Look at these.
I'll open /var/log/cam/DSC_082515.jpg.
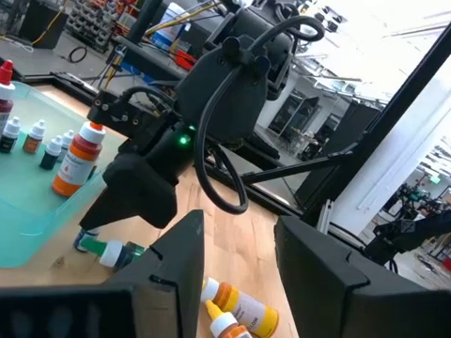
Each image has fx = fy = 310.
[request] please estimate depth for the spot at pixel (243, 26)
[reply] 24.3cm
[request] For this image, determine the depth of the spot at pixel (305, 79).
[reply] 481.7cm
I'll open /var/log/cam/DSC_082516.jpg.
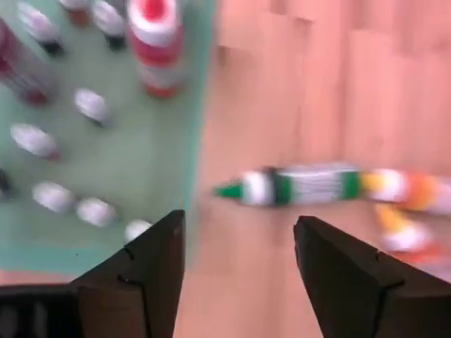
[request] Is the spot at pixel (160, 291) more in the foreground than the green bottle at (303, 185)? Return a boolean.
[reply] true
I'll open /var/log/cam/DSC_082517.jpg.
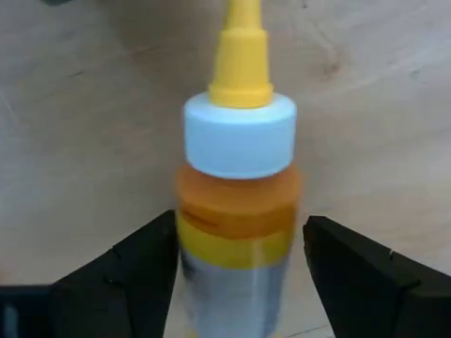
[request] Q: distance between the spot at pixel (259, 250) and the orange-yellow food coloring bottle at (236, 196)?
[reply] 1.7cm
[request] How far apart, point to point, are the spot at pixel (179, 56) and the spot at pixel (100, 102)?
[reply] 2.6cm
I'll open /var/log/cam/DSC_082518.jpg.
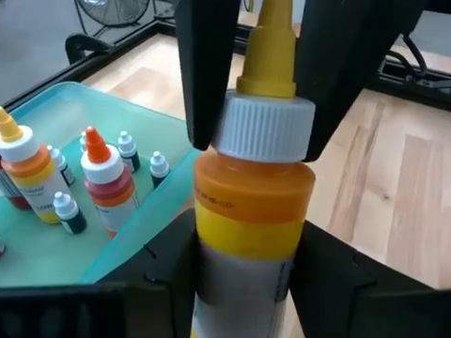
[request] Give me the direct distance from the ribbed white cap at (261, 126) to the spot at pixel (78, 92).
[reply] 32.6cm
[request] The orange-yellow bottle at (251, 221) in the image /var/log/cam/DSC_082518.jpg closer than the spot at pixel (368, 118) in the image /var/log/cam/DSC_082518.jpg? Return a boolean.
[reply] true
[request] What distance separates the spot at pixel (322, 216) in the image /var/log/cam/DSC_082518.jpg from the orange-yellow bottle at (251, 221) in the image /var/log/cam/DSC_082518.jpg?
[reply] 25.1cm
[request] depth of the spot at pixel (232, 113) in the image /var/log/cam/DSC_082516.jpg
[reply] 27.5cm
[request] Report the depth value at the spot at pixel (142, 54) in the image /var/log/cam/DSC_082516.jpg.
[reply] 19.6cm
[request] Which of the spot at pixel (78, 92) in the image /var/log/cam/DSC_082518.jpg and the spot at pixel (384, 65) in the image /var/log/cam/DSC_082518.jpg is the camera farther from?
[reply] the spot at pixel (384, 65) in the image /var/log/cam/DSC_082518.jpg
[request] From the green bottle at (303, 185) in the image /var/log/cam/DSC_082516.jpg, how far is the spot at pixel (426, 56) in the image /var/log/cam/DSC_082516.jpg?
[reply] 20.5cm
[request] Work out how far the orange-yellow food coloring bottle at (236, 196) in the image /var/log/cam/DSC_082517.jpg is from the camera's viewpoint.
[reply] 7.8cm
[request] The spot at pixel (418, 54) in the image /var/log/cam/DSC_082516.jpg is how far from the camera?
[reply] 31.1cm
